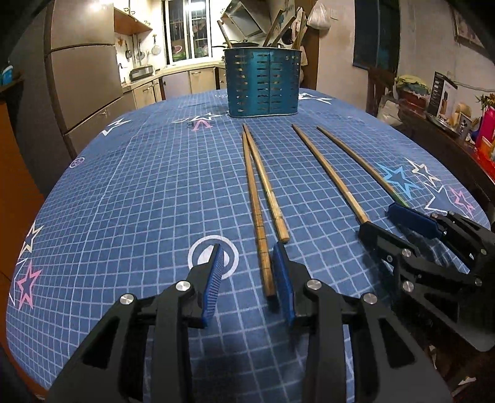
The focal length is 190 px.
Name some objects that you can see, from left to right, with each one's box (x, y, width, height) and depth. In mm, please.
- blue metal utensil holder: [224, 47, 77, 70], 296 mm
- wooden chopstick: [242, 132, 34, 165], 108 mm
- wooden chopstick: [243, 124, 46, 119], 139 mm
- wooden chopstick: [292, 124, 78, 100], 142 mm
- wooden chopstick: [317, 126, 92, 81], 171 mm
- wooden chair: [366, 68, 29, 49], 1143 mm
- white plastic bag: [377, 100, 25, 27], 1200 mm

